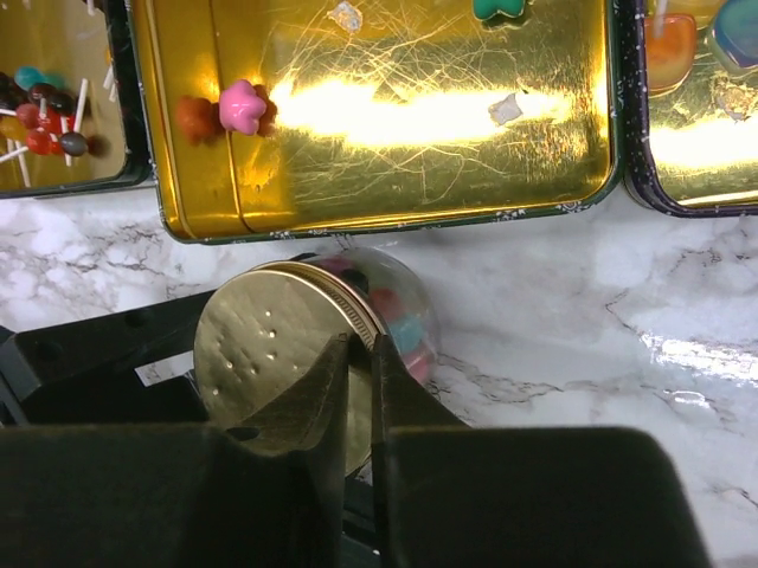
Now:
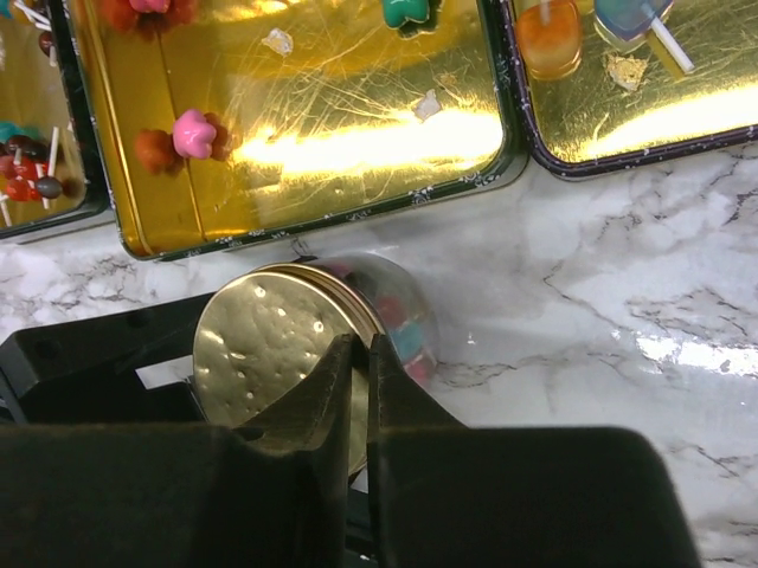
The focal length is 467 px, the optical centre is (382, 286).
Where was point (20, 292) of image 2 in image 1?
[33, 249]
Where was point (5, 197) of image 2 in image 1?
[24, 148]
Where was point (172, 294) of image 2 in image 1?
[199, 270]
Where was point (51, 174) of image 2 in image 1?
[77, 130]
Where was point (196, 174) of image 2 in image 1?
[237, 149]
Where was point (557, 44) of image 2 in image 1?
[664, 60]
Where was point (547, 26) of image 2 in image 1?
[658, 40]
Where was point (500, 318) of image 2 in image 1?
[553, 339]
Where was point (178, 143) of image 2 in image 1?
[224, 115]
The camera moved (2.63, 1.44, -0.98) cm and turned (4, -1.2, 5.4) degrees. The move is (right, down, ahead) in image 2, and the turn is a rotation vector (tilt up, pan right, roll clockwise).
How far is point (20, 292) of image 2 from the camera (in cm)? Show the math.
Same point in image 1: (33, 249)
Lens distortion: small
Without the rotation = (33, 249) rotated by (-4, 1.2, -5.4) degrees = (48, 314)
Disparity in x = 48 - 20 = 28 px
Pixels from centre = 48 - 382 = -334 px
Depth = (focal length × move right - pixels from centre × move ahead) / disparity = (467 × 2.63 - (-334) × (-0.98)) / 28 = (1228.21 - 327.32) / 28 = 900.89 / 28 = 32.2 cm
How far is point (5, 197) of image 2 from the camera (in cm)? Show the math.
Same point in image 1: (24, 148)
Lens distortion: small
Without the rotation = (24, 148) rotated by (-4, 1.2, -5.4) degrees = (35, 217)
Disparity in x = 35 - 5 = 30 px
Pixels from centre = 35 - 382 = -347 px
Depth = (focal length × move right - pixels from centre × move ahead) / disparity = (467 × 2.63 - (-347) × (-0.98)) / 30 = (1228.21 - 340.06) / 30 = 888.15 / 30 = 29.6 cm
